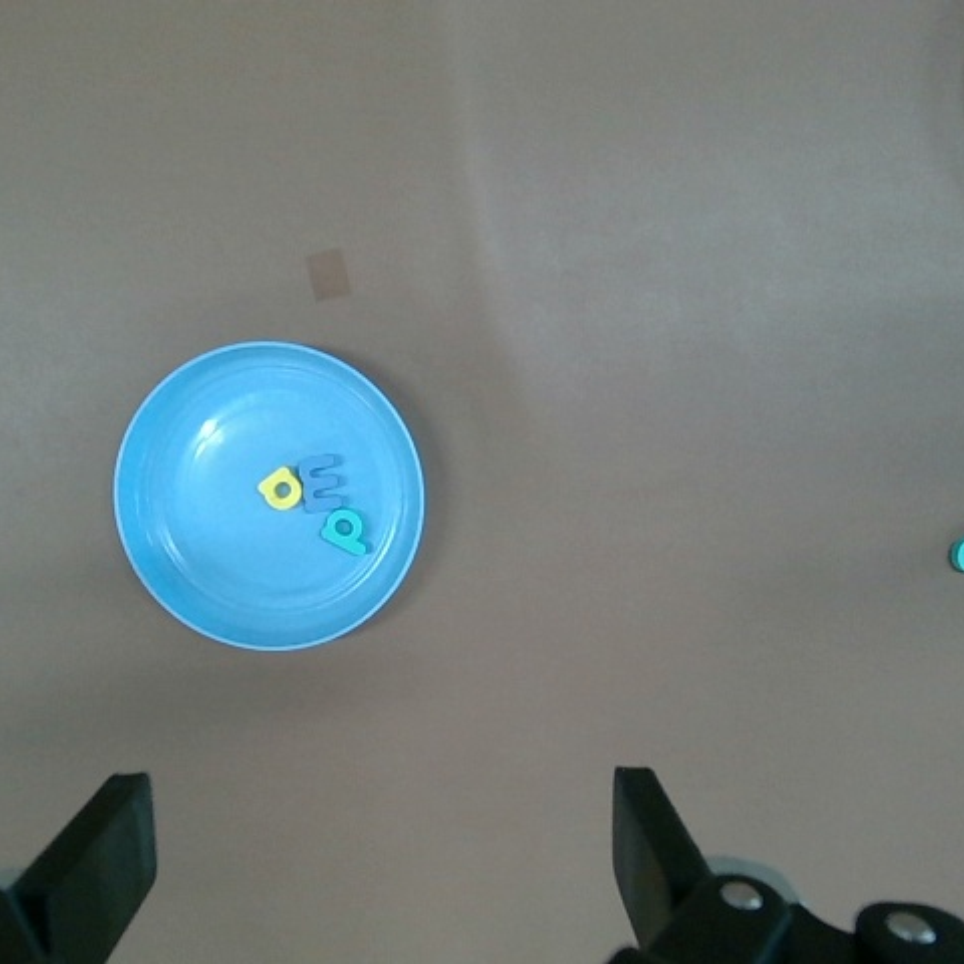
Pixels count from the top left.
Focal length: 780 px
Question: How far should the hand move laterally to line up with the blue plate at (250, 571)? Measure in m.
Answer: 0.115 m left

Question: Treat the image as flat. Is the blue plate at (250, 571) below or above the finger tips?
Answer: above

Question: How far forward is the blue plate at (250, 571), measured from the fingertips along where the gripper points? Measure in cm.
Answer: 35.5 cm

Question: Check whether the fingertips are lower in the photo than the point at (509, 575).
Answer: yes

